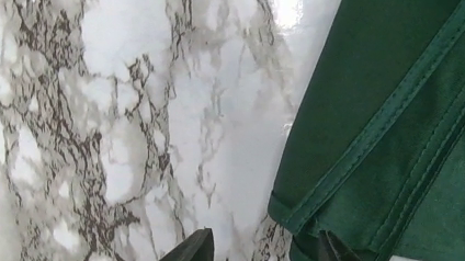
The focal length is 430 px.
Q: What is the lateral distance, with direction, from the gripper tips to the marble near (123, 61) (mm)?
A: left 65 mm
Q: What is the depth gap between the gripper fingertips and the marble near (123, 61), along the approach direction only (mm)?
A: 84 mm
